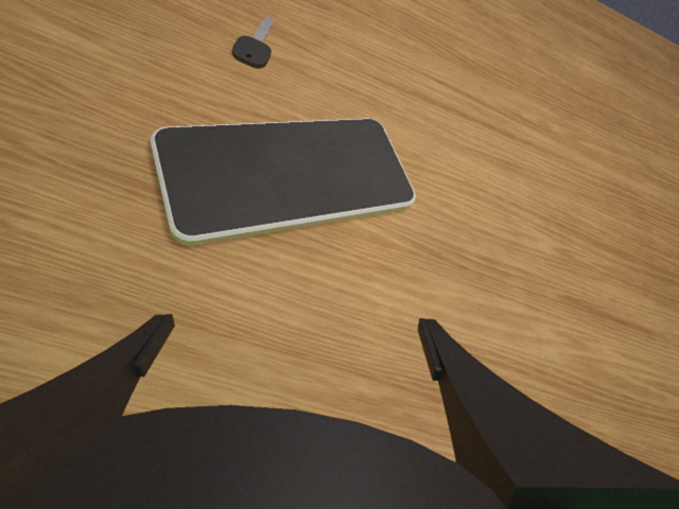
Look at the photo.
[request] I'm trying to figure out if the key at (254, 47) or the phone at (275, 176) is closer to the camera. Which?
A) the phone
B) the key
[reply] A
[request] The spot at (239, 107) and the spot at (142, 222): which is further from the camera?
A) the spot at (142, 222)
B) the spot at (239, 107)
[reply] B
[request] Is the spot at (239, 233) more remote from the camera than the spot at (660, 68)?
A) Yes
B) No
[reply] B
